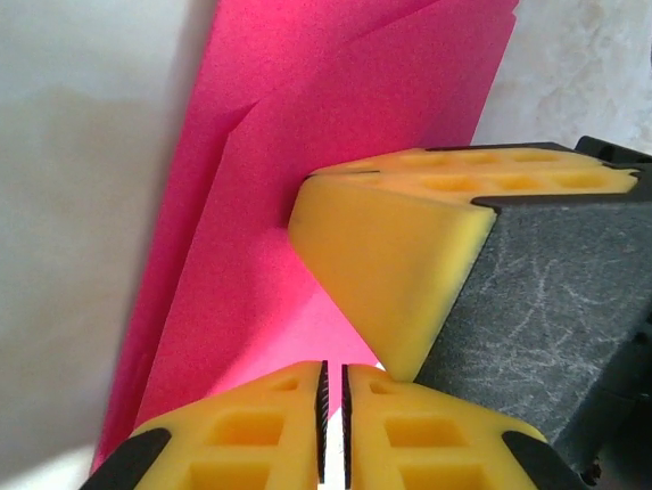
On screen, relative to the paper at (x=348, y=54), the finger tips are lower.
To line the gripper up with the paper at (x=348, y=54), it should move 0.1 inches to the right and 2.5 inches up.
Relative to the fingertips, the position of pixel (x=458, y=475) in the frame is lower.
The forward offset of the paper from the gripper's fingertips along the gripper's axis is 1.1 inches.
